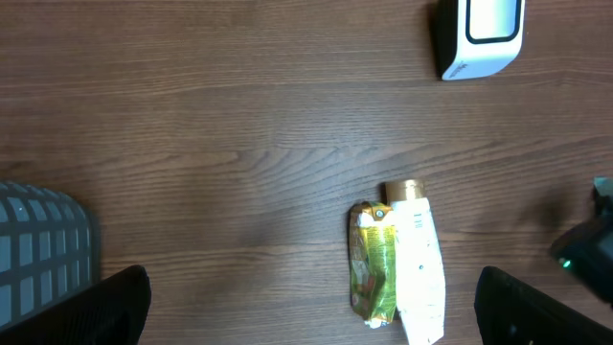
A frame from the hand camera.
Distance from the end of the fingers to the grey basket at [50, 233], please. 0.301 m
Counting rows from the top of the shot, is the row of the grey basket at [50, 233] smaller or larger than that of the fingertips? smaller
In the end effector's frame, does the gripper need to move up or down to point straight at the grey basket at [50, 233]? down
